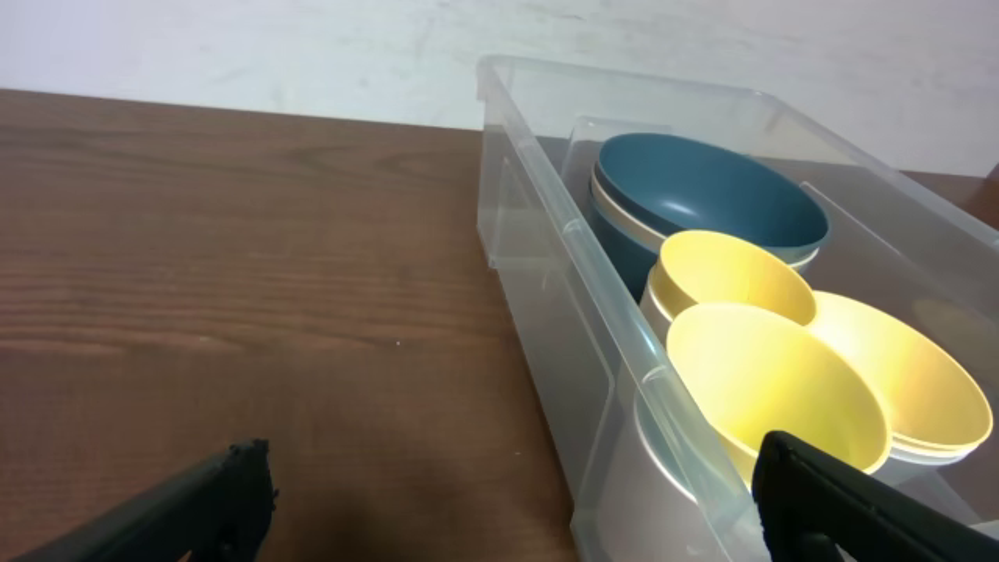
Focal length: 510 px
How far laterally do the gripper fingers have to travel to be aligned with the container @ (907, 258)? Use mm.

258 mm to the right

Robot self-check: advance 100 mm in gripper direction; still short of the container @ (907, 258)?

Yes

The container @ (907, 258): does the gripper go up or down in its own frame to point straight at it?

Down

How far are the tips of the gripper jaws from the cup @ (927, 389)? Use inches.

11.8 in

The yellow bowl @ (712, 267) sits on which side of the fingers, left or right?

Right

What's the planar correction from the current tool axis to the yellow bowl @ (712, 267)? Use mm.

109 mm to the right; 37 mm down

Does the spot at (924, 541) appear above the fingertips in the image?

No

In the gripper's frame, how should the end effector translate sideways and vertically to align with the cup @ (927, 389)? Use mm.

236 mm to the right; 103 mm down

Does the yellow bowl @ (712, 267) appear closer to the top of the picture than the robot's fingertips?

Yes

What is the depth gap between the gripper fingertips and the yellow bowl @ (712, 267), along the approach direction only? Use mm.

168 mm

